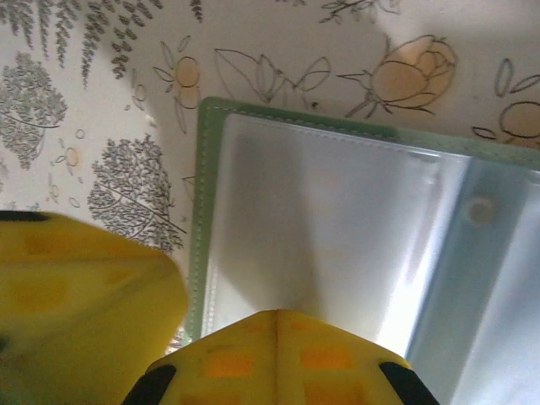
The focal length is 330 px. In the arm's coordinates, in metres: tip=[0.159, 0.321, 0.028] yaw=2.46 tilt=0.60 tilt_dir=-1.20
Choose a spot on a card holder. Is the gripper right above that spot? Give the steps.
Card holder: pixel (380, 231)
Where the gripper would land: (292, 313)
Offset right in the image ≈ 0.026 m
Offset up in the image ≈ 0.029 m
Image right, in the arm's axes = (cos(yaw), sin(yaw)) = (cos(2.46), sin(2.46)) = (-0.777, 0.630)
Image up, in the arm's axes = (-sin(yaw), cos(yaw)) = (-0.630, -0.777)
Move = offset right × image right + offset up × image up = 0.026 × (-0.777, 0.630) + 0.029 × (-0.630, -0.777) = (-0.038, -0.006) m
Goal = tip + move = (0.159, 0.321) + (-0.038, -0.006) = (0.121, 0.315) m
Distance to move = √((-0.038)² + (-0.006)²) = 0.038 m
Lined up (within 0.02 m)? 0.038 ≥ 0.02, so no
